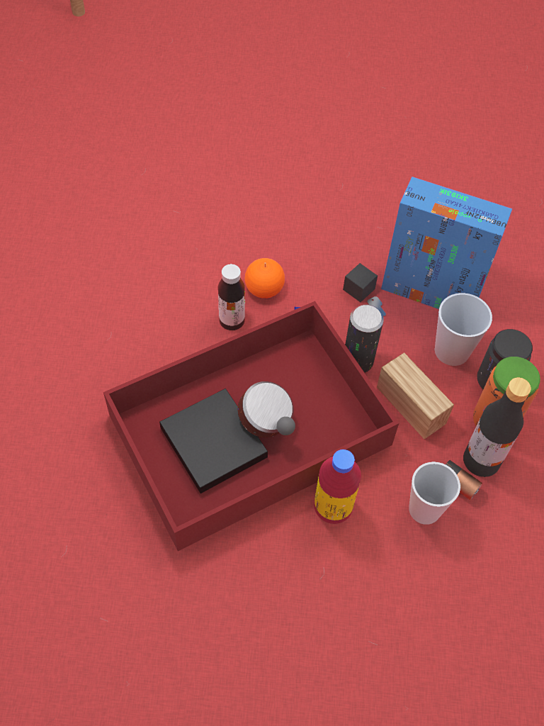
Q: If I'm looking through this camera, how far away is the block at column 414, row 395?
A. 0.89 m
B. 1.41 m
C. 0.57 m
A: B.
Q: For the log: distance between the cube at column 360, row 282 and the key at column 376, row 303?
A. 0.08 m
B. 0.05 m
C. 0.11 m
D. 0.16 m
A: B.
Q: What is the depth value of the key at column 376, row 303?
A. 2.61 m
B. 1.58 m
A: B.
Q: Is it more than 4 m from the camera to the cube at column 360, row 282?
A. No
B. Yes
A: A.
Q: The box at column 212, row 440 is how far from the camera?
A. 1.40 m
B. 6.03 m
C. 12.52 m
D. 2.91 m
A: A.
